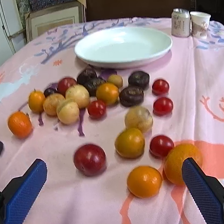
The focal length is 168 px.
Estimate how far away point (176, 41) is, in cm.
46.2
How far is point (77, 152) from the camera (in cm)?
18.7
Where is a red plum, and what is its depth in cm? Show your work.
Pixel: (89, 159)
Opposite edges: (85, 144), (95, 176)
Apparent size = sqrt((95 - 85)^2 + (176 - 144)^2) = 34 px
Actual size: about 3.9 cm
Depth = focal length * actual size / apparent size = 168 * 3.9 / 34 = 19.3 cm
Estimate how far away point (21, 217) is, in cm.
6.6
